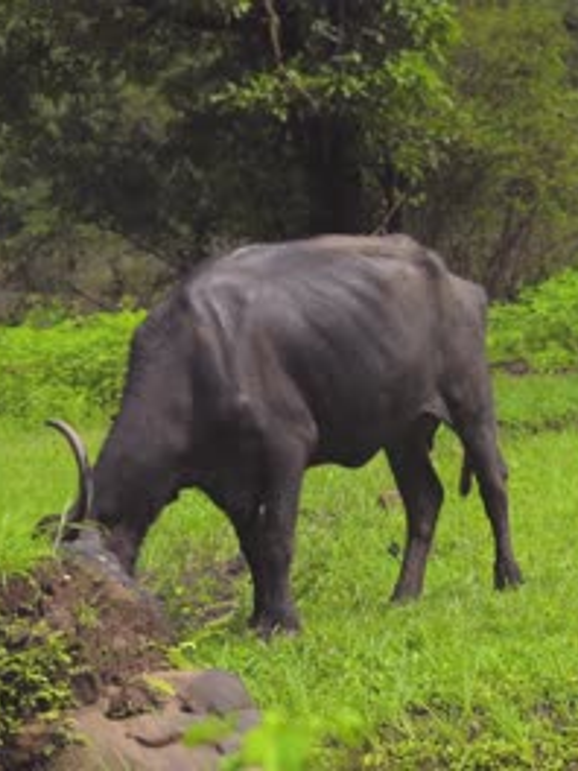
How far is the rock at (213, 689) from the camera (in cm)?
1243.7
